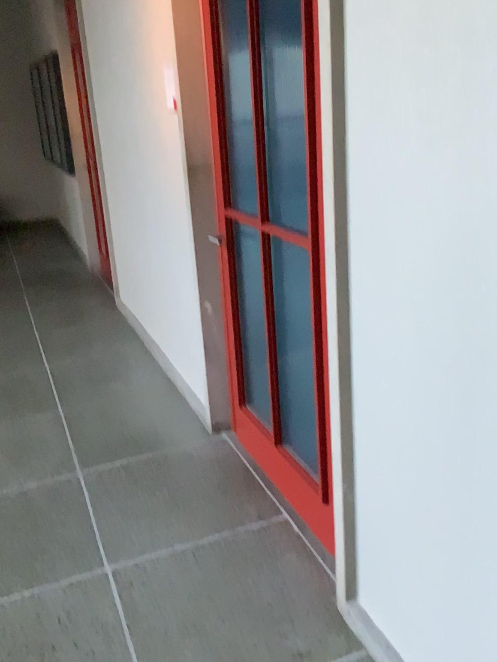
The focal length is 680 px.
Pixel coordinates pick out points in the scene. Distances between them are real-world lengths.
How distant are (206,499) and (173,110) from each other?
1.61 metres

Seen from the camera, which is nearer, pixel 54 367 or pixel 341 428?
pixel 341 428

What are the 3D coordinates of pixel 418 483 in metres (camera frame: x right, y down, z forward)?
(0.40, 0.36, 1.66)

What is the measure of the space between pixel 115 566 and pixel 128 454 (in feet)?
2.42

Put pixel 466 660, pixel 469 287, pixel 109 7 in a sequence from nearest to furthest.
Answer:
pixel 469 287 → pixel 466 660 → pixel 109 7

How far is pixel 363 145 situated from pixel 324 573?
1376 mm

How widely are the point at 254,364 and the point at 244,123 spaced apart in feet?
3.14

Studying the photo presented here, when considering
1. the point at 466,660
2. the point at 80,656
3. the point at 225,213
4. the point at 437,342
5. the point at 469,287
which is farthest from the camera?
the point at 225,213

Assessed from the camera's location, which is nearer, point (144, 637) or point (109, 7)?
point (144, 637)

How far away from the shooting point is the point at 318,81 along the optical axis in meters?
1.64

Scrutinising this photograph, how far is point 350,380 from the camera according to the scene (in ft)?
6.10

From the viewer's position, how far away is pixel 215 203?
2.80m

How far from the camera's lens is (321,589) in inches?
87.5

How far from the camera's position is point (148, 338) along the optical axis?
4.33 meters

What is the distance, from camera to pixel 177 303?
11.1 ft

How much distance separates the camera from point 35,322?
483 cm

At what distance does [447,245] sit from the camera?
1372 mm

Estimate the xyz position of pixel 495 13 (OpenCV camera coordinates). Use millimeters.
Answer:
(412, -528, 1122)

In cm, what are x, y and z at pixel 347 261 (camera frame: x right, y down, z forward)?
(25, -18, 175)

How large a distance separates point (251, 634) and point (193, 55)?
208 cm

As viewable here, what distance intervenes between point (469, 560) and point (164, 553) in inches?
48.4

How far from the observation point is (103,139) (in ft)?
15.7

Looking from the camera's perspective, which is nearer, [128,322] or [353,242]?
[353,242]
